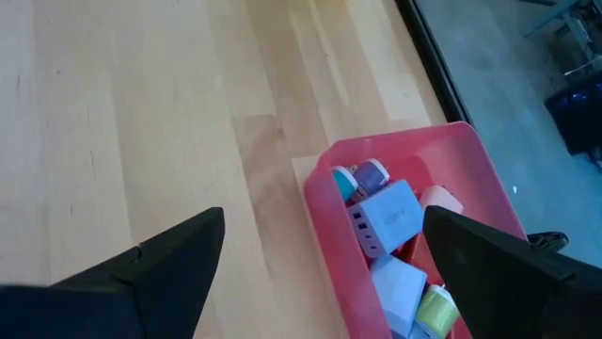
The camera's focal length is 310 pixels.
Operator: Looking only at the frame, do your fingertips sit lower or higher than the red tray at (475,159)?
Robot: lower
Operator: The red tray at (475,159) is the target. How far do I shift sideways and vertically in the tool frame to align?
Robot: right by 171 mm, then down by 46 mm
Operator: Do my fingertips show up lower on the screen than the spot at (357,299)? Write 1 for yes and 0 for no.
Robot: 0
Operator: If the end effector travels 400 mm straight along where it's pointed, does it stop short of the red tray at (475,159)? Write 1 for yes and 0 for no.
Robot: 0
